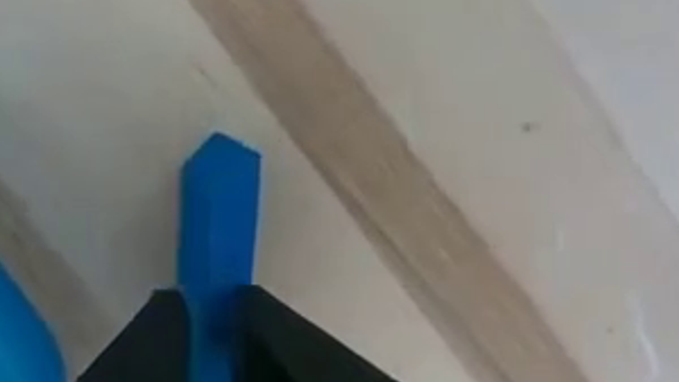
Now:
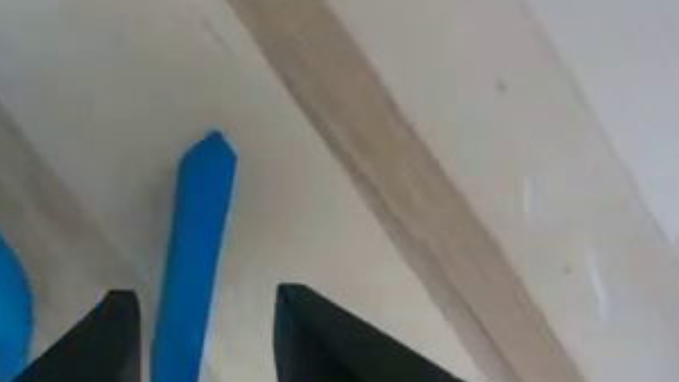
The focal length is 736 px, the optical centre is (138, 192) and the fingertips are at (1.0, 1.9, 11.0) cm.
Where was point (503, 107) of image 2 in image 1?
[532, 152]
